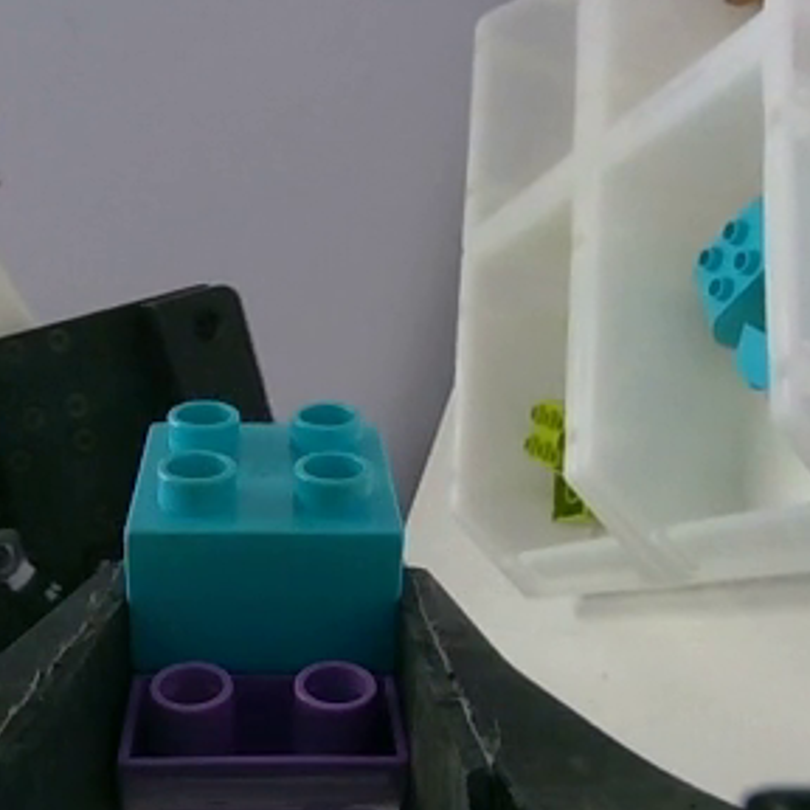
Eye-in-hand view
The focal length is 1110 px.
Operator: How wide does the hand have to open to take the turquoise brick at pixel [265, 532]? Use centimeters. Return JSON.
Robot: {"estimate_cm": 3.1}
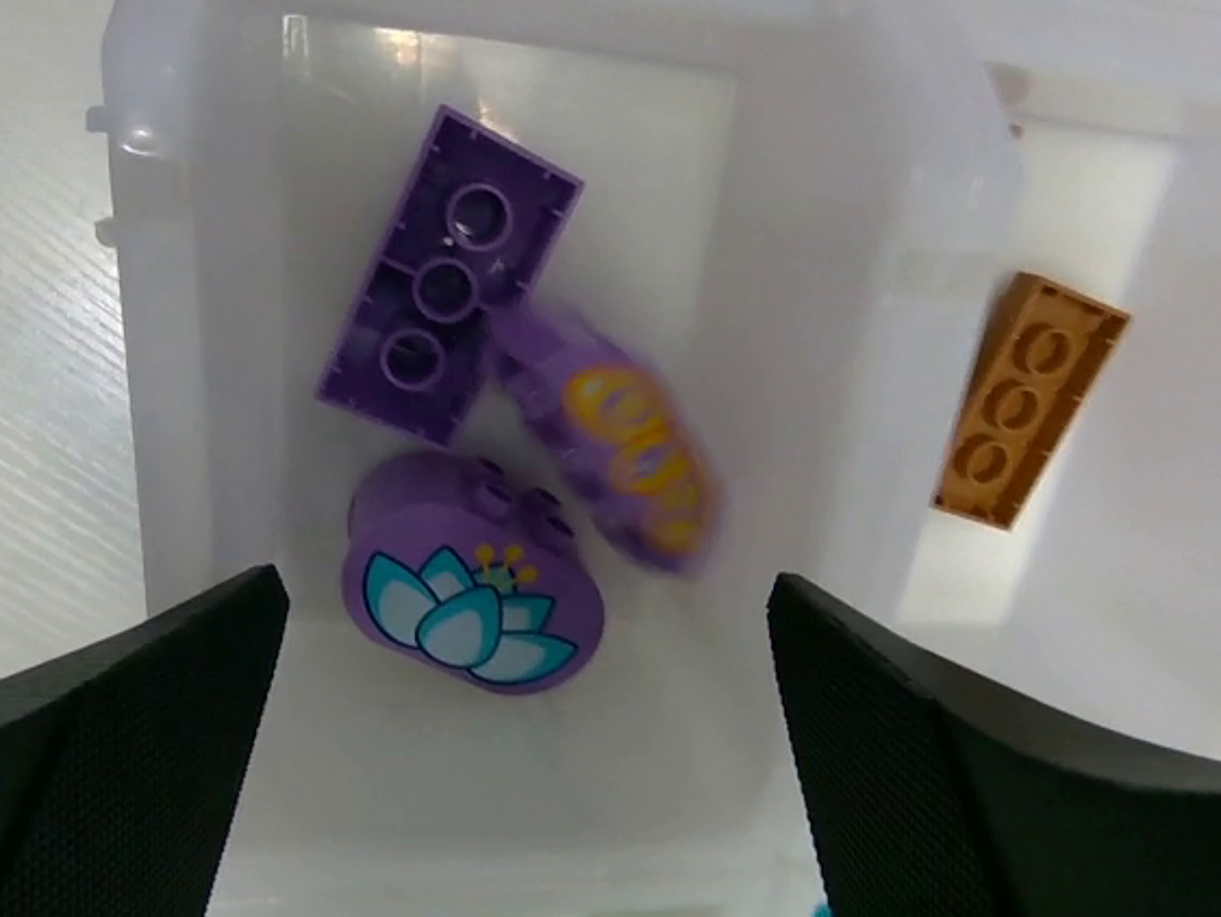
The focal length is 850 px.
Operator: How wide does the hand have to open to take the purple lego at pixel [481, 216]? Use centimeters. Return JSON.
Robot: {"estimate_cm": 2.7}
